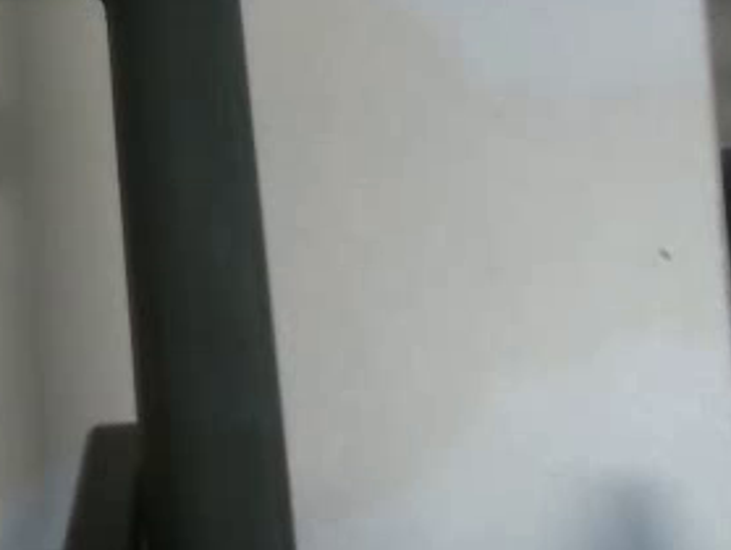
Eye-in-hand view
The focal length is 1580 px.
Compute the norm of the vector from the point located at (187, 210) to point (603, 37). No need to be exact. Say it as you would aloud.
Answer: Fourteen centimetres.
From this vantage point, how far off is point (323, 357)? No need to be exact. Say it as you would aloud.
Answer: Twenty-five centimetres.
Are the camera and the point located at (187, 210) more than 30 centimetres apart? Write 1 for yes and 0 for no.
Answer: 0
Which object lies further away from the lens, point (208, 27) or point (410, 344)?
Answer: Point (410, 344).
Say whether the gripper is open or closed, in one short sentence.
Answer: It can't be told from this picture, as no pair of gripper fingers is clearly visible.
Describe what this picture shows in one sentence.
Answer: A blurry close-up shows a long dark bar running from top to bottom in front of a plain, pale grey-white surface, with another dark piece at the lower left.
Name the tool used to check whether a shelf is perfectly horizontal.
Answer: A spirit level
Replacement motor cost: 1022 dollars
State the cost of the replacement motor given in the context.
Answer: 1022 dollars
